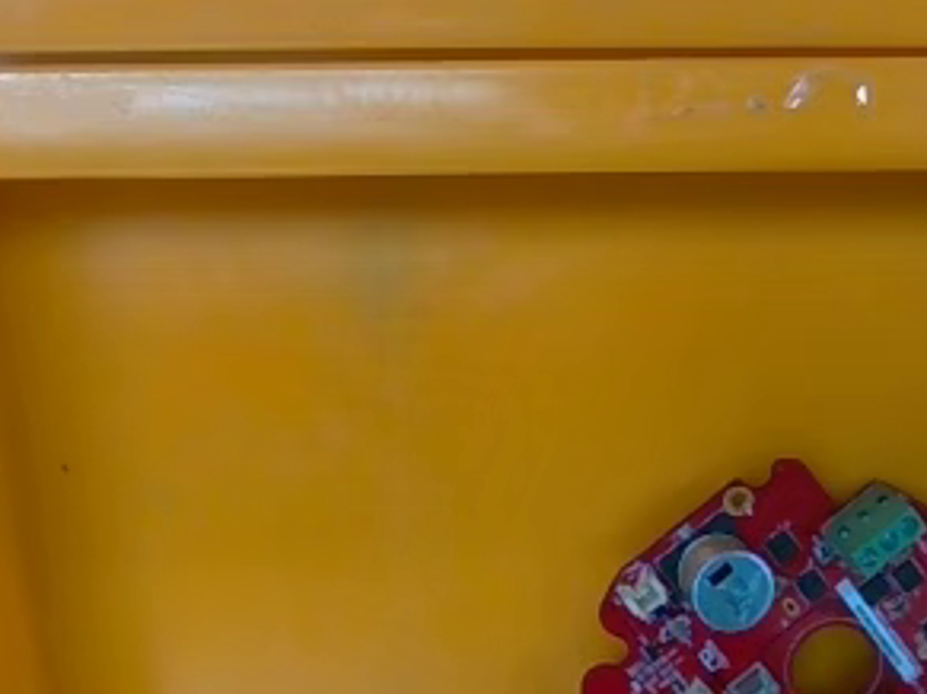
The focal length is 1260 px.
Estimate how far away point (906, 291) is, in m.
0.25
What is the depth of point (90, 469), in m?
0.26
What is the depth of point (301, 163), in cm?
17.5
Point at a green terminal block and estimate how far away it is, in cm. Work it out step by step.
Position in the image: (874, 533)
Endpoints: (842, 561), (903, 501)
Span in pixels = sqrt((903 - 842)^2 + (561 - 501)^2) = 86 px
Actual span: about 1.7 cm
Depth = focal length * actual span / span in pixels = 1260 * 1.7 / 86 = 24.9 cm
